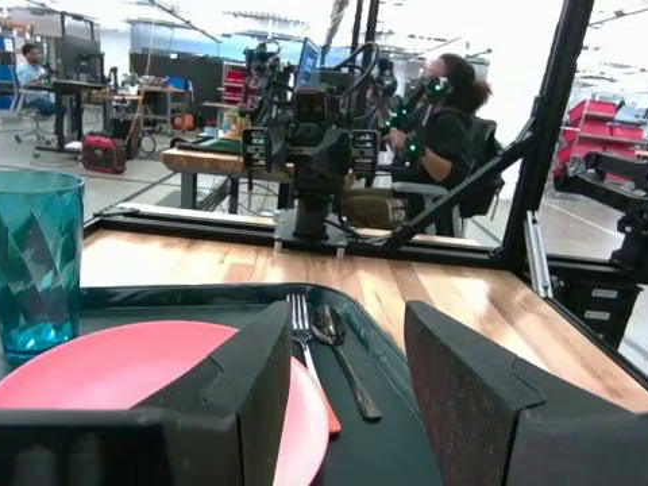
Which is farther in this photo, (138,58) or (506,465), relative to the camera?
(138,58)

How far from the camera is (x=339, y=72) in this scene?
2.289 ft

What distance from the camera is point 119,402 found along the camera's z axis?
334 mm

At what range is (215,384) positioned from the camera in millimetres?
63

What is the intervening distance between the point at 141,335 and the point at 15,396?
0.361ft

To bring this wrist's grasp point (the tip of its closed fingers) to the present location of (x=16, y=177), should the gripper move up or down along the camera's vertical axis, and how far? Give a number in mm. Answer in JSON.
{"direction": "up", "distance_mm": 78}

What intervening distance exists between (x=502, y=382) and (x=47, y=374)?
1.216ft

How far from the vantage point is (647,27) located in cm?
457.6

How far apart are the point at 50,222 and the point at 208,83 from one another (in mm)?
4956

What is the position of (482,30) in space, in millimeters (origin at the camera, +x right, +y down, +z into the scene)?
(1605, -2154, 4458)

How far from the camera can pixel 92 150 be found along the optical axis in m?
4.103

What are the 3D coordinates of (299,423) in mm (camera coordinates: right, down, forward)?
(-19, 139, 335)

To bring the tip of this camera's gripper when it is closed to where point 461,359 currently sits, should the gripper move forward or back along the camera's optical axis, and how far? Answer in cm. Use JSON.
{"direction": "back", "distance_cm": 3.4}

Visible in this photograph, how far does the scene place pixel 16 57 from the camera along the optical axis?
15.603ft

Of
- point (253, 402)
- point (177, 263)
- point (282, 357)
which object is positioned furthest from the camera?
point (177, 263)

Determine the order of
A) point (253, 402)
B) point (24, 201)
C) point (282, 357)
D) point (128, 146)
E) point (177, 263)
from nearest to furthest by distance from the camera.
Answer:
point (253, 402) → point (282, 357) → point (24, 201) → point (177, 263) → point (128, 146)

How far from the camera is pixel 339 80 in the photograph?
67.4 cm

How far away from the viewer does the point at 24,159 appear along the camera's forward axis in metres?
3.895

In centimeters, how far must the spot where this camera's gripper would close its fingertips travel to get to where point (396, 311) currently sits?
46.6

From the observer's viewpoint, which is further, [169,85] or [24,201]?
[169,85]

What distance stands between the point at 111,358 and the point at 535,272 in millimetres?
625

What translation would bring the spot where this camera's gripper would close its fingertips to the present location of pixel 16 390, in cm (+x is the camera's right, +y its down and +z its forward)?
(-23.2, 8.8, 20.1)

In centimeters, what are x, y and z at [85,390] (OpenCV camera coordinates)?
(-19.0, 11.8, 33.9)

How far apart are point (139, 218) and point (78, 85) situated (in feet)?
14.863

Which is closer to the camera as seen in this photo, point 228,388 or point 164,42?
point 228,388

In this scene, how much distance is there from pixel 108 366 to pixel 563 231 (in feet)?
13.661

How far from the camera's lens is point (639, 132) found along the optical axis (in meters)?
4.907
